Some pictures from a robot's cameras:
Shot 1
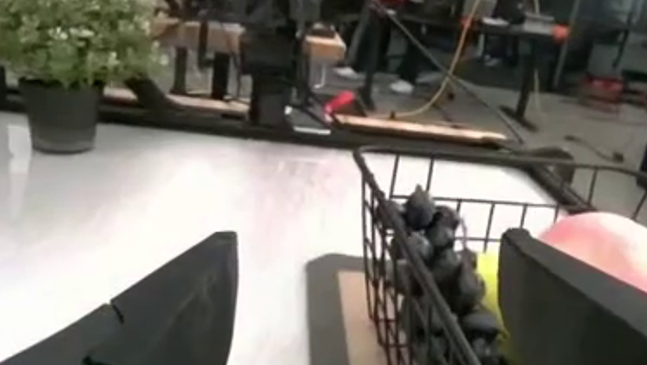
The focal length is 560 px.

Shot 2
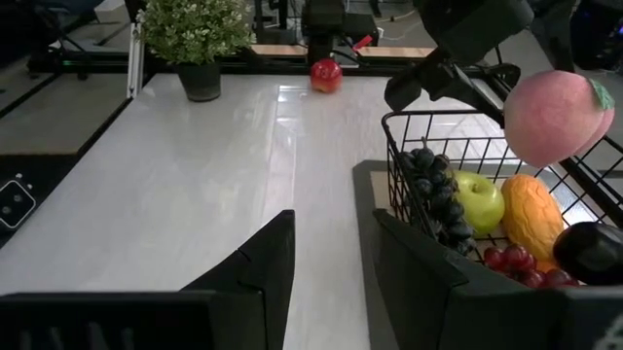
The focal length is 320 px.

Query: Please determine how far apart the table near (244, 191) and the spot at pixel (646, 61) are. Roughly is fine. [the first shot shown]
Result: 4714 millimeters.
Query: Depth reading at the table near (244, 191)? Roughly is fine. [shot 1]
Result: 575 millimeters.
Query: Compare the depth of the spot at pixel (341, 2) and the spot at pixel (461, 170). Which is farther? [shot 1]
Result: The spot at pixel (461, 170).
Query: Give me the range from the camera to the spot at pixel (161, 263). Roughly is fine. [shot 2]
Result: 333 millimeters.
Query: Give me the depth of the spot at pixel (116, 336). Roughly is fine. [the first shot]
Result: 68 millimeters.
